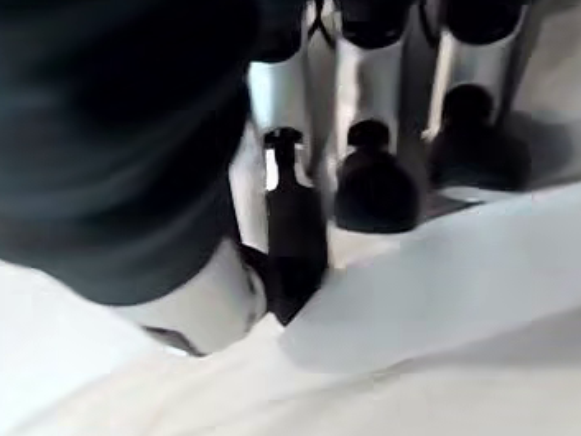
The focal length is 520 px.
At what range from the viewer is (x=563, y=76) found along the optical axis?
0.140 meters

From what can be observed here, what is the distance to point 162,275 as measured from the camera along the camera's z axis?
8.8 centimetres

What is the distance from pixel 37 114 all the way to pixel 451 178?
94 millimetres

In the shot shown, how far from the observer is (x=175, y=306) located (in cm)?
9.8

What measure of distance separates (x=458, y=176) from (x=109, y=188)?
8.4 centimetres

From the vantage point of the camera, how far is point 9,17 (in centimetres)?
4.7

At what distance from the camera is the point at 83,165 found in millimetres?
61

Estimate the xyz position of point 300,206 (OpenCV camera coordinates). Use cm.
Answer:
(0.3, -0.3, 14.4)

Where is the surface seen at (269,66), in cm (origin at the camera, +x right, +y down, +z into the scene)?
(-0.6, -3.9, 13.5)

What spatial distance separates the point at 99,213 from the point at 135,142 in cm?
1.5

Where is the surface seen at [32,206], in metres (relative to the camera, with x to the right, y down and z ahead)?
(-0.033, -0.001, 0.068)

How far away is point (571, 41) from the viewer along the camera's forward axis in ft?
0.465

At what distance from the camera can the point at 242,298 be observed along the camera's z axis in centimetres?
11.3

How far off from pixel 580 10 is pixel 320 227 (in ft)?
0.309

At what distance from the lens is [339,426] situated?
0.136 meters

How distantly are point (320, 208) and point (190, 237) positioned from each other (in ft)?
0.231

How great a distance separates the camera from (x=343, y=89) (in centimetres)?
13.0
